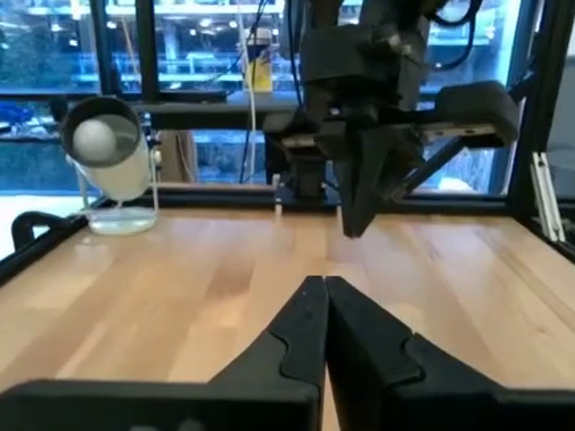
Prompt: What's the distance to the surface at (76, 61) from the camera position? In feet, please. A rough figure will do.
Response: 10 ft

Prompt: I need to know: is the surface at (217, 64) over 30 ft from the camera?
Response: nope

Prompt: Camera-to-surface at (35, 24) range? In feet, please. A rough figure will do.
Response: 10 ft

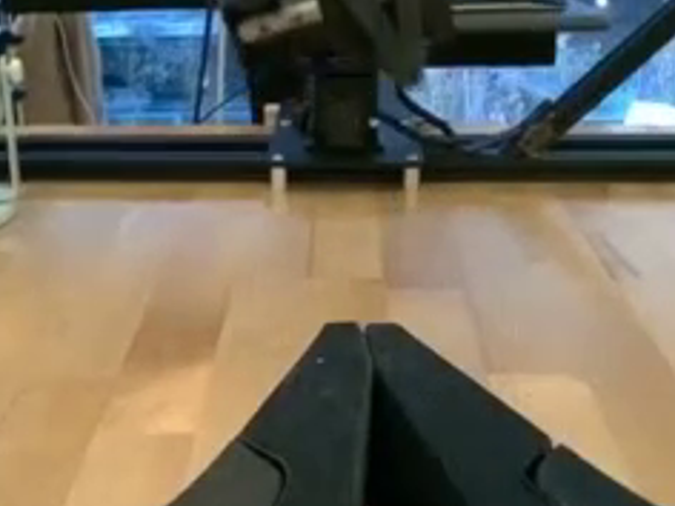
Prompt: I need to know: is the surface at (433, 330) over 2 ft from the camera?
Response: nope

